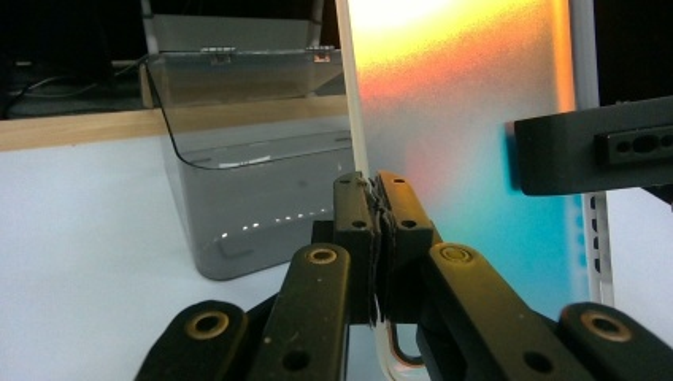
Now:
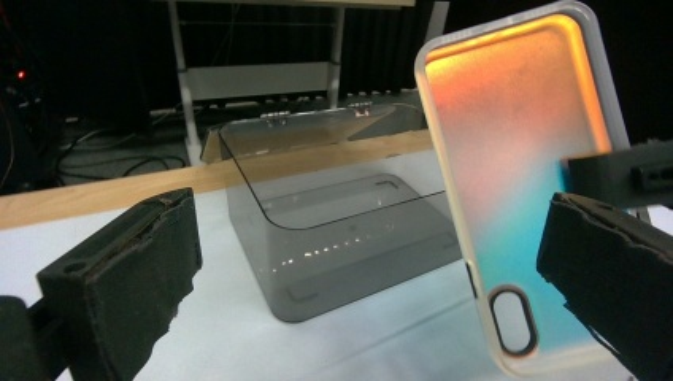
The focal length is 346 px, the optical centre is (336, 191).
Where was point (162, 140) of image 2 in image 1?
[127, 93]
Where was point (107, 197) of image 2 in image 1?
[25, 137]
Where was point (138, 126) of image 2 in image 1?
[99, 75]
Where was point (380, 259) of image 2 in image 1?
[321, 214]
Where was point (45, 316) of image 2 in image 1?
on the gripper
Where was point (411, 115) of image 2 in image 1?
hidden
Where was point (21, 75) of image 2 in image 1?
out of view
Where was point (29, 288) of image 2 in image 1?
out of view
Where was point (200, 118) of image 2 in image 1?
hidden
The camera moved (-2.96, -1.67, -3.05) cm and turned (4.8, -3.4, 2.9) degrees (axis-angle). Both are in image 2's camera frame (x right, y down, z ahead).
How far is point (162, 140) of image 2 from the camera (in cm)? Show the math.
In image 1: (127, 93)
Lens distortion: small
Without the rotation = (127, 93) rotated by (-4.8, 3.4, -2.9) degrees = (154, 136)
Parallax in x = 154 - 162 = -8 px, too small to triangulate
Estimated depth ≈ 176.5 cm
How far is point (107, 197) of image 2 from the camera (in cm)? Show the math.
In image 1: (25, 137)
Lens distortion: small
Without the rotation = (25, 137) rotated by (-4.8, 3.4, -2.9) degrees = (61, 183)
Parallax in x = 61 - 107 = -46 px
Pixels from centre = 61 - 336 = -275 px
Depth = (focal length · move right - pixels from centre · move ahead) / parallax = (346 · (-2.96) - (-275) · (-3.05)) / (-46) = (-1024.16 - 838.75) / (-46) = -1862.91 / (-46) = 40.5 cm
